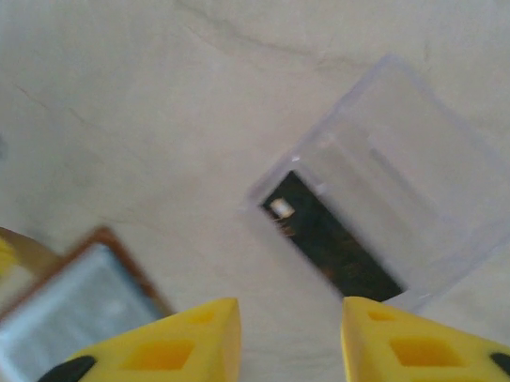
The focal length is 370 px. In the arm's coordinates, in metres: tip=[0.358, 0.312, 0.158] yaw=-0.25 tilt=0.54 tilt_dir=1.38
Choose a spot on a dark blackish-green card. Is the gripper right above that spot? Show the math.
Dark blackish-green card: at (332, 245)
Where the gripper would land: (297, 255)
Offset right in the image: about 0.020 m
Offset up in the image: about 0.006 m
Image right, in the arm's axes = (cos(yaw), sin(yaw)) = (cos(-0.25), sin(-0.25)) = (0.969, -0.247)
Image up, in the arm's axes = (-sin(yaw), cos(yaw)) = (0.247, 0.969)
Move = offset right * image right + offset up * image up = 0.020 * (0.969, -0.247) + 0.006 * (0.247, 0.969) = (0.021, 0.001) m
New position = tip + move = (0.358, 0.312) + (0.021, 0.001) = (0.379, 0.313) m
Distance to move = sqrt(0.021^2 + 0.001^2) = 0.021 m
Lined up (within 0.02 m)? 0.021 >= 0.02, so no
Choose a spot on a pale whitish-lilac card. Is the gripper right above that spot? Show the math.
Pale whitish-lilac card: at (425, 176)
Where the gripper would land: (297, 255)
Offset right in the image: about 0.080 m
Offset up in the image: about 0.046 m
Image right, in the arm's axes = (cos(yaw), sin(yaw)) = (cos(-0.25), sin(-0.25)) = (0.969, -0.247)
Image up, in the arm's axes = (-sin(yaw), cos(yaw)) = (0.247, 0.969)
Move = offset right * image right + offset up * image up = 0.080 * (0.969, -0.247) + 0.046 * (0.247, 0.969) = (0.089, 0.025) m
New position = tip + move = (0.358, 0.312) + (0.089, 0.025) = (0.447, 0.337) m
Distance to move = sqrt(0.089^2 + 0.025^2) = 0.092 m
Lined up (within 0.02 m)? 0.092 >= 0.02, so no
